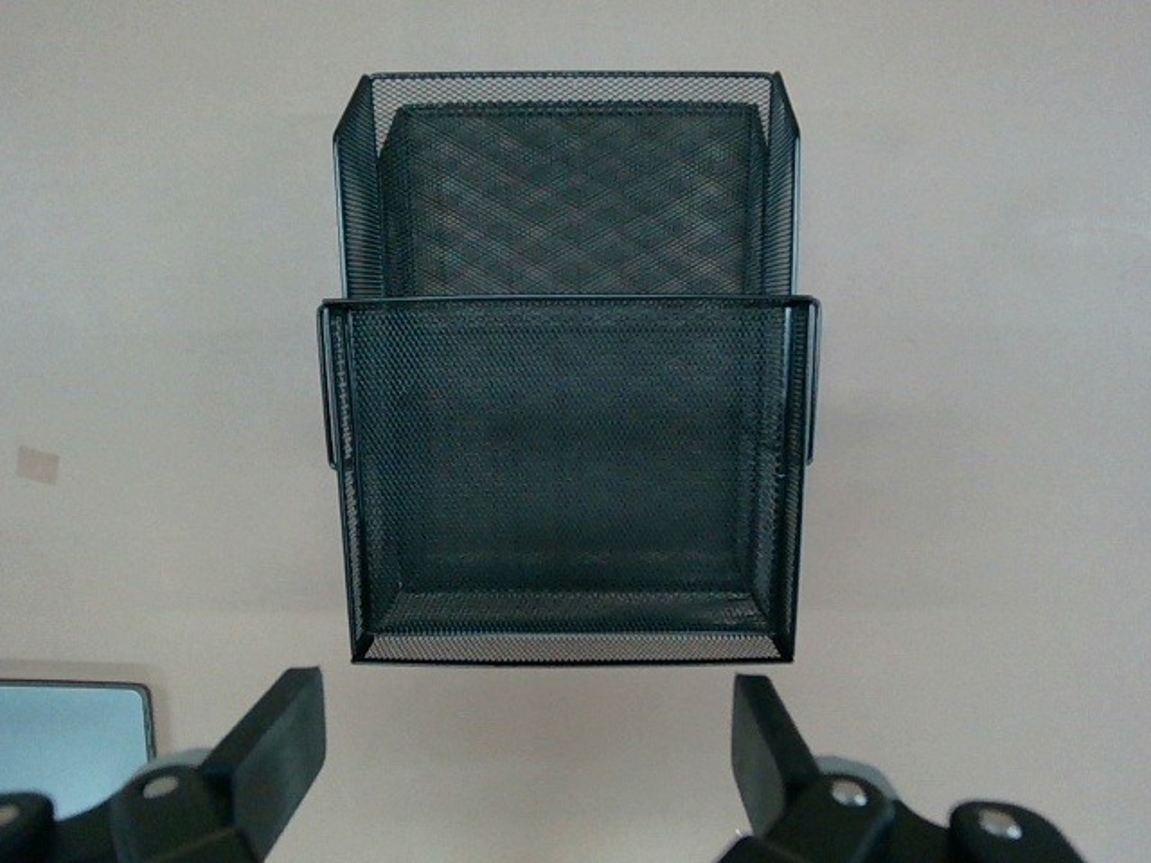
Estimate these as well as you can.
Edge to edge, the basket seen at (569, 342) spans 26.4 centimeters.
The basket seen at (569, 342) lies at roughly 50.2 centimeters from the camera.
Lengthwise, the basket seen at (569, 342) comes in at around 38.1 centimeters.
